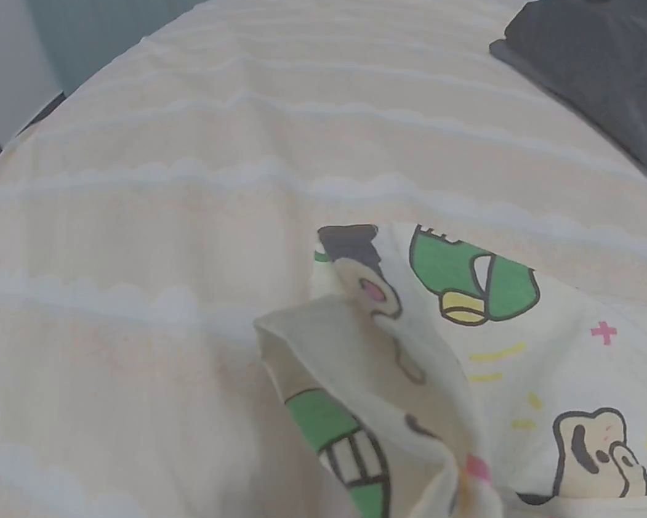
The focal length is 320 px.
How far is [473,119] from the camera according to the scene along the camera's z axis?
0.191 m

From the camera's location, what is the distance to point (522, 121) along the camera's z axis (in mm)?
193

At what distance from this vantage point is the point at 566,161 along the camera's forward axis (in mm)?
163

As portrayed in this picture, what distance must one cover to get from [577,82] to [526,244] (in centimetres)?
19.6

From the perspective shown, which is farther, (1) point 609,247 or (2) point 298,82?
(2) point 298,82

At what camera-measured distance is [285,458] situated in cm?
8.5

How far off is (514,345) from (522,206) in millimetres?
84

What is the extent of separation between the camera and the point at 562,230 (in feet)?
0.420

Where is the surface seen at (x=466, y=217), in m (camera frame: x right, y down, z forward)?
(0.063, -0.021, 0.136)

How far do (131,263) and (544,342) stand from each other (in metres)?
0.170

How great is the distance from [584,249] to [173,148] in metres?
0.232

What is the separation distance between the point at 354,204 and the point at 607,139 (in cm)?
21.5

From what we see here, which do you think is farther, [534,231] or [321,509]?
[534,231]

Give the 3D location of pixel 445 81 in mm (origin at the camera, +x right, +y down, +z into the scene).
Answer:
(86, -143, 230)

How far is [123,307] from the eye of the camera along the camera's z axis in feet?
0.418

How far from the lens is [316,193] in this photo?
0.152 m

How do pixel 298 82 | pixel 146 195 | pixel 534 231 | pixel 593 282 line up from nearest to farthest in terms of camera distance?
pixel 593 282, pixel 534 231, pixel 146 195, pixel 298 82

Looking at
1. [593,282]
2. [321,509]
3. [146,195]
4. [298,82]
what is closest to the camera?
[321,509]

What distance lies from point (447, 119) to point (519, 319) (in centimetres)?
15.0

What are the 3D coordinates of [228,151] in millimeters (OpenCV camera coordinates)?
(-53, -59, 181)

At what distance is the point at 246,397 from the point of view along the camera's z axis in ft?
0.323

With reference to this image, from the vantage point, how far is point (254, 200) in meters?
0.153

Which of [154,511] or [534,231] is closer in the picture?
[154,511]
